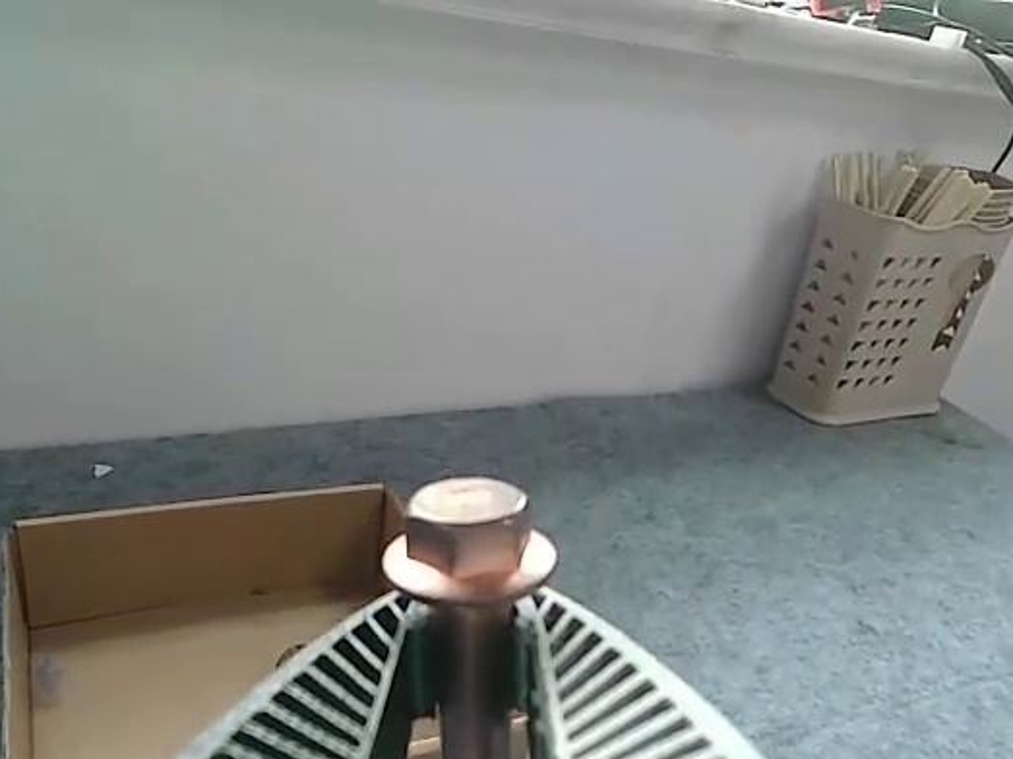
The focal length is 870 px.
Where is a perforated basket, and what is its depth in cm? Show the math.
Position in the image: (891, 295)
Endpoints: (858, 420), (915, 227)
Apparent size = √((915 - 858)² + (420 - 227)²) = 201 px
True size ≈ 14.9 cm
Distance from the camera = focal length × true size / apparent size = 870 × 14.9 / 201 = 64.5 cm
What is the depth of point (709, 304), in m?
0.635
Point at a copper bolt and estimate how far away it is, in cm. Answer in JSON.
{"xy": [469, 556], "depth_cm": 10.0}
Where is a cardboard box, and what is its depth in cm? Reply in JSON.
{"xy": [146, 614], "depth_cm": 37.2}
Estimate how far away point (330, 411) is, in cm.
54.2
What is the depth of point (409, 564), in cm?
10.8
